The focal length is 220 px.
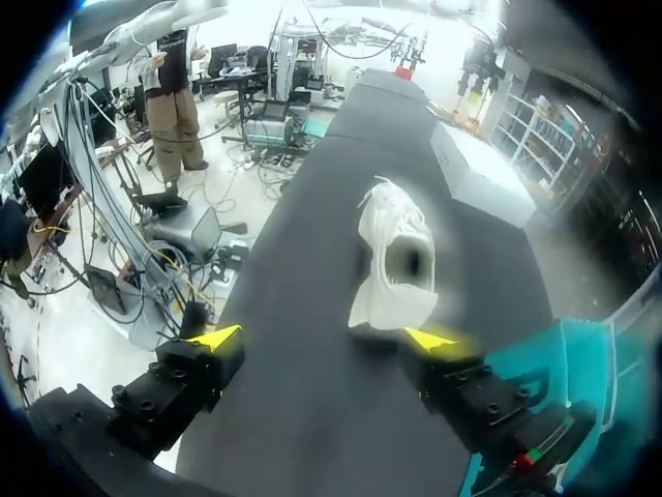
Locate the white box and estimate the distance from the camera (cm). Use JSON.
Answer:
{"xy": [482, 177], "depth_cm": 41.2}

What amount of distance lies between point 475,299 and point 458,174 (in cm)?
33.1

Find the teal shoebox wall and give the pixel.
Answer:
(579,383)

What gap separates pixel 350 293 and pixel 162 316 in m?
0.907

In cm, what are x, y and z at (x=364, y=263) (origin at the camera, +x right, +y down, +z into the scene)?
(6.4, 2.0, 34.0)

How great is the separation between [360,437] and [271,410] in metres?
0.111

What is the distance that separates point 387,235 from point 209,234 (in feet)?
3.340

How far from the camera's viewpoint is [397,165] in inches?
21.46

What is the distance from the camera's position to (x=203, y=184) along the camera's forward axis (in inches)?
61.80

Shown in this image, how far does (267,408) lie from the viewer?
20.2cm

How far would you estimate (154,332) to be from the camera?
26.79 inches

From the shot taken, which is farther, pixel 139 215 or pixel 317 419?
pixel 139 215

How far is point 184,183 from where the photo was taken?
5.167ft

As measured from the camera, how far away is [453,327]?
283mm

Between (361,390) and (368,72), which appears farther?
(368,72)

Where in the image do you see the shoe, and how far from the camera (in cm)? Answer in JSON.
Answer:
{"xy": [398, 263], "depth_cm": 24.6}

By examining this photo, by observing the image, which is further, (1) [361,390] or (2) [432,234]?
(2) [432,234]

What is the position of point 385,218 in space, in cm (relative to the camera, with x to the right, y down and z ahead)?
(7.7, -4.0, 26.7)

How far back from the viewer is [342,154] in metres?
0.541

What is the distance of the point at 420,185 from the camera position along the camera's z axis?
49.8cm
